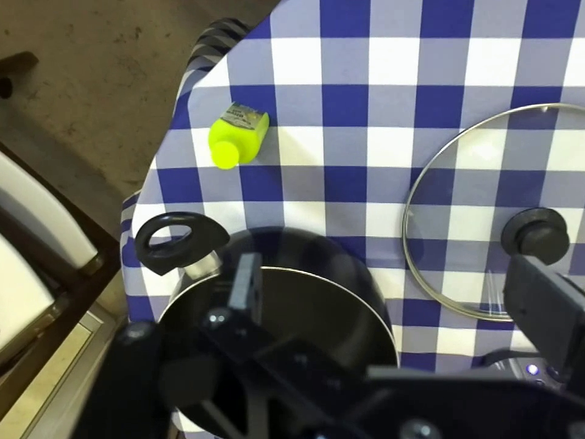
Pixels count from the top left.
### does the point at x=184, y=249 sit closer to the lens than the point at x=110, y=214 does
yes

### does the point at x=86, y=390 sit closer to the lens than the point at x=423, y=41 does
no

### does the point at x=423, y=252 sit closer to the lens than the point at x=75, y=52 does
yes

### distance camera the point at x=331, y=49
In m, please. Round it.
approximately 0.40 meters

### how far the point at x=86, y=390 from the point at x=423, y=41
In m, please. Round it.
approximately 1.33 meters

